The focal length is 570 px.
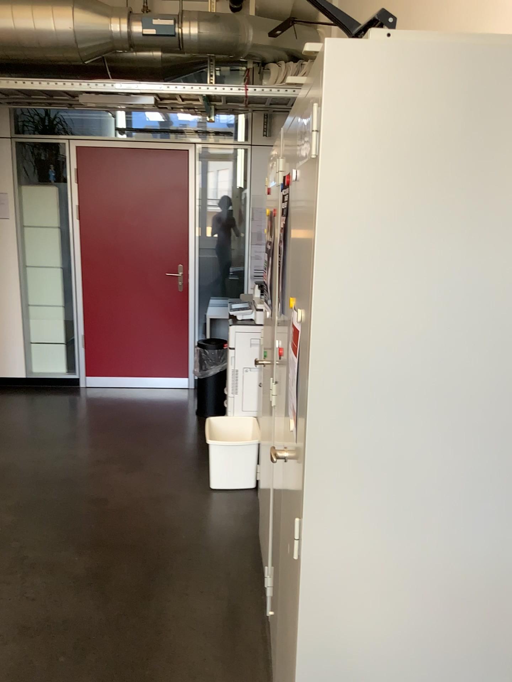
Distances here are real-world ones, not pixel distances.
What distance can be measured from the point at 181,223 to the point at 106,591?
127 inches

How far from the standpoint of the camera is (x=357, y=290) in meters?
1.04

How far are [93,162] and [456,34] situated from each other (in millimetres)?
4232

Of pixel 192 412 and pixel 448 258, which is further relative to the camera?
pixel 192 412

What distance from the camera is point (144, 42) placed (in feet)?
11.7

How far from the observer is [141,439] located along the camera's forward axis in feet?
13.2

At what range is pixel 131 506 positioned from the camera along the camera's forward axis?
123 inches

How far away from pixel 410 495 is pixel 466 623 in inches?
12.7

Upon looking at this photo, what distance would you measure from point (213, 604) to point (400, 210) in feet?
6.42

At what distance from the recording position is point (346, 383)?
1076mm

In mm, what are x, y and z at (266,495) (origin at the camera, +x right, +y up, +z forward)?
(48, -661, 2312)

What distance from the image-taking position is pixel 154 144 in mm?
4781

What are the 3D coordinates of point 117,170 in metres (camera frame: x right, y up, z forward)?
(-1.17, 1.38, 4.81)

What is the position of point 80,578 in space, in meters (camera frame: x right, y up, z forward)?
(-0.77, -1.08, 2.51)

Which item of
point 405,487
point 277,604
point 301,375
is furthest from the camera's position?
point 277,604

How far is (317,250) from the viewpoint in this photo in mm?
1024

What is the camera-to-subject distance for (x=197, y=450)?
389 centimetres

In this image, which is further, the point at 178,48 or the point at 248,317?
the point at 178,48

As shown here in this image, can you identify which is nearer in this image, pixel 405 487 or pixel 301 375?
pixel 405 487

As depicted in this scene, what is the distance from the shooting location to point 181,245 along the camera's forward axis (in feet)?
16.2

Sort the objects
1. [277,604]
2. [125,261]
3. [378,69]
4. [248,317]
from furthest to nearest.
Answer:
1. [125,261]
2. [248,317]
3. [277,604]
4. [378,69]

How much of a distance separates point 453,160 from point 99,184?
4.29 meters

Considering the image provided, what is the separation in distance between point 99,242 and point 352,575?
4.25 m
